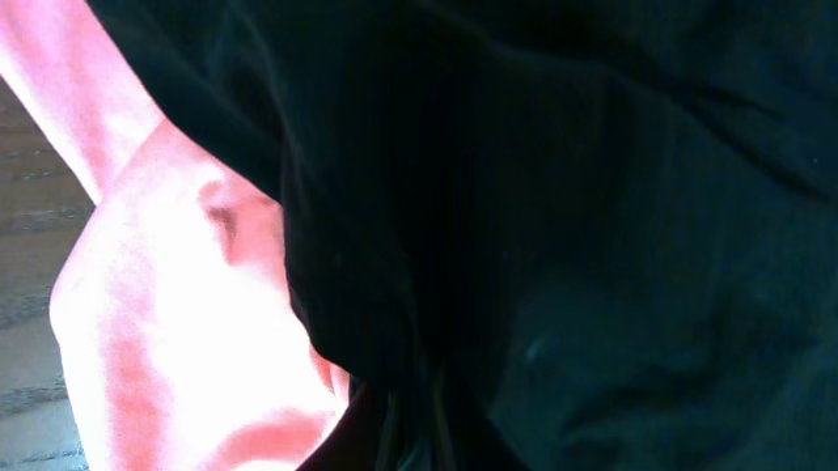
Q: how far is the pink cloth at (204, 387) off the gripper centerline, left or right (cm)?
A: left by 6.0 centimeters
Q: The gripper needs to line up with the dark garment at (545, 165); what side-to-side move does that take (cm)?
A: right by 4.0 centimeters
Q: Robot self-check: advance 3 centimeters in gripper direction; still short of the dark garment?
A: yes
Q: What's the depth to the pink cloth (cm)?
A: 12.1 centimeters
Q: How much should the hand move up or down, in its own frame, to line up with the dark garment (cm)?
A: up by 3.6 centimeters
